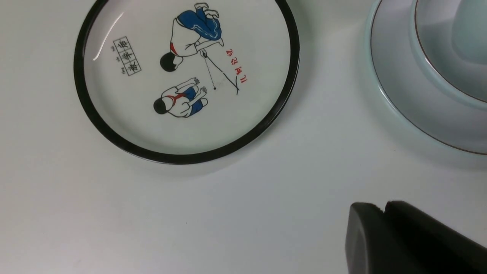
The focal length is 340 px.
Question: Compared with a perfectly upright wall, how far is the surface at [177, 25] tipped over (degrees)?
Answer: ~88°

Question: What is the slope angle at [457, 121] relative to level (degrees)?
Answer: ~3°

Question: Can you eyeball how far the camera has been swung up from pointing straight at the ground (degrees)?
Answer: ~13°

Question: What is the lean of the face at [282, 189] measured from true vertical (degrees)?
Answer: ~90°

